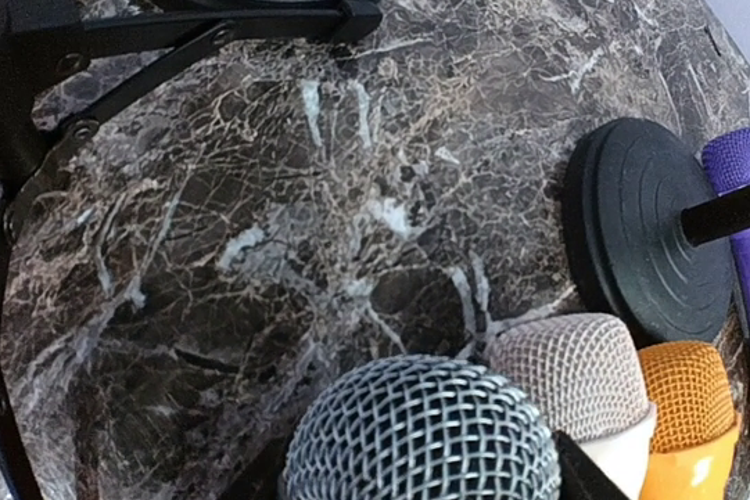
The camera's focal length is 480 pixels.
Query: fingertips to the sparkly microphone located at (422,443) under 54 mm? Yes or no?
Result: yes
